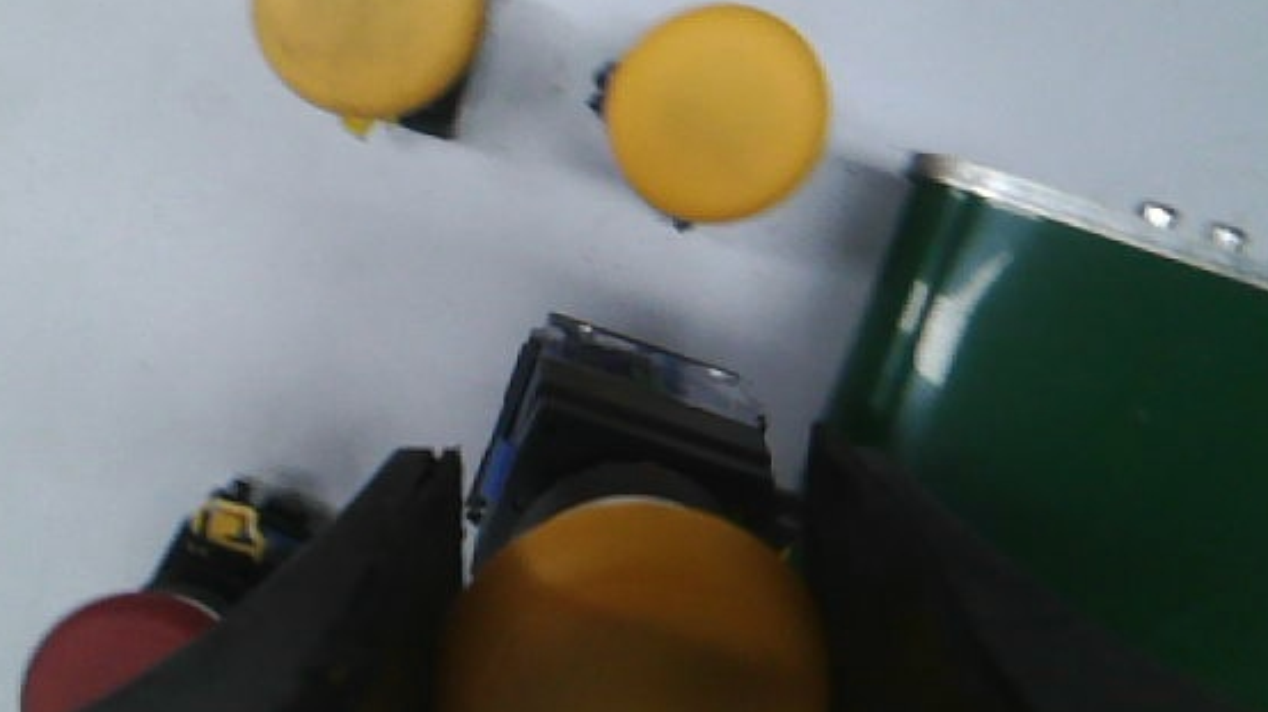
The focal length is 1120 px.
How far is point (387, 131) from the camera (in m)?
0.261
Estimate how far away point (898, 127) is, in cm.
26.6
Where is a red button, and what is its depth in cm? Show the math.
Pixel: (111, 658)
Edges: (21, 694), (185, 598)
Apparent size = sqrt((185 - 21)**2 + (694 - 598)**2) = 190 px
True size ~ 3.2 cm
Distance from the camera = focal length * true size / apparent size = 1120 * 3.2 / 190 = 18.9 cm
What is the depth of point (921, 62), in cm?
26.5
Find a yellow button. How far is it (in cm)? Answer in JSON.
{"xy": [635, 674], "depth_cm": 10.5}
